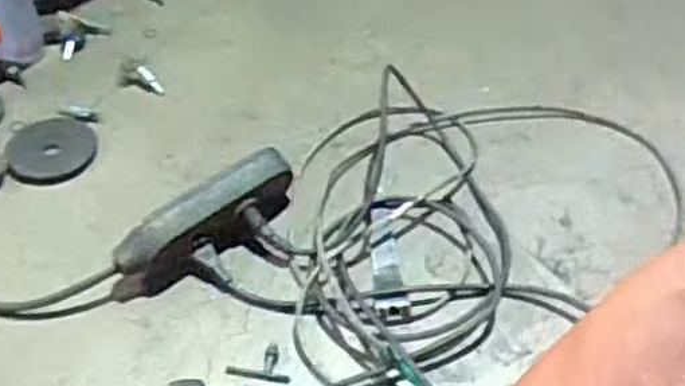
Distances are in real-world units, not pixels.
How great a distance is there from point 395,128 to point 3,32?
0.475 metres

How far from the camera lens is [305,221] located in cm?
77.9

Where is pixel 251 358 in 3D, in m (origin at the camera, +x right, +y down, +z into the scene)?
(-0.076, 0.139, 0.685)

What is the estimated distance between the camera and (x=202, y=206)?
741 millimetres

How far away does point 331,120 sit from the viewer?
0.895 m

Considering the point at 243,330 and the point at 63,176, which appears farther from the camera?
the point at 63,176

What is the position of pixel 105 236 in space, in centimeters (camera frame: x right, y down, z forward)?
(-22.6, 4.1, 78.3)

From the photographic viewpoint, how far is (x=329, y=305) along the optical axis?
2.367ft

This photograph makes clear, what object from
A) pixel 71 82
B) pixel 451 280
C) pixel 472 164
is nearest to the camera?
pixel 451 280

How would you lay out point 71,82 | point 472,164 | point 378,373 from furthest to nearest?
point 71,82, point 472,164, point 378,373

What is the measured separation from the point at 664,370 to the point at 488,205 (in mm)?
504

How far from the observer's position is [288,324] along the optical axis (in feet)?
2.333

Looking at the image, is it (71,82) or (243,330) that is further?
(71,82)

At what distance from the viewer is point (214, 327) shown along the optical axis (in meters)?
0.711

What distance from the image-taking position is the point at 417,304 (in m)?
0.719

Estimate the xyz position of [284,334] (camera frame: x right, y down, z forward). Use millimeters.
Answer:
(-50, 122, 705)

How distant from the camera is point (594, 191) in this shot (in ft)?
2.729

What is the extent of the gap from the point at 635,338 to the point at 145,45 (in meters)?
0.790

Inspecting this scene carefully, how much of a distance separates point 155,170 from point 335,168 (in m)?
0.186

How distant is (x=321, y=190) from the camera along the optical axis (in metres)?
0.824

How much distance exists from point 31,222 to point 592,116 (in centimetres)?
60.5

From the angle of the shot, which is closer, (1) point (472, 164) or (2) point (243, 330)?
(2) point (243, 330)

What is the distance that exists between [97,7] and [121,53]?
100mm
